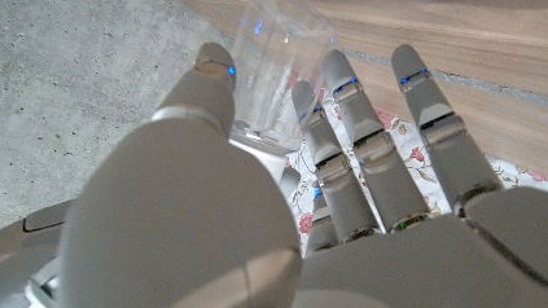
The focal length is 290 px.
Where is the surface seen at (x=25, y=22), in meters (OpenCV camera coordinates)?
(-0.459, -0.223, 0.597)

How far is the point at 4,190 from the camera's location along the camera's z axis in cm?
67.4

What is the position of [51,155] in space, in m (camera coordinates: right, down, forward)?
(-0.491, 0.006, 0.694)

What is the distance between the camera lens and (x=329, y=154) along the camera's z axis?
5.59 inches

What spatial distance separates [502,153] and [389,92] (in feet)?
0.58

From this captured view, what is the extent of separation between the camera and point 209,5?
556mm

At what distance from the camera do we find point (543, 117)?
22.1 cm

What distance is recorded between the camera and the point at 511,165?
40.7 cm

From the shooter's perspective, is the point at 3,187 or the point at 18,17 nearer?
the point at 18,17

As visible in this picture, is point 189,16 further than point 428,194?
Yes

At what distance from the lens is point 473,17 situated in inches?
6.46

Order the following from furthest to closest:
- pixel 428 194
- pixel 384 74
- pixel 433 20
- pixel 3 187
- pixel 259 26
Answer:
pixel 3 187 → pixel 428 194 → pixel 384 74 → pixel 433 20 → pixel 259 26

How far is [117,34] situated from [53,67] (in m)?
0.14

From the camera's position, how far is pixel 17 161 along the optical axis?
0.67 meters

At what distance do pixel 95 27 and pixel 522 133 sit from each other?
76.4cm

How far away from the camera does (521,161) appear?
364 millimetres

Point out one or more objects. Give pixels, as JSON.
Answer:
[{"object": "clear medicine bottle", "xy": [277, 65]}]

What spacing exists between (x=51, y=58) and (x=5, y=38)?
0.217ft
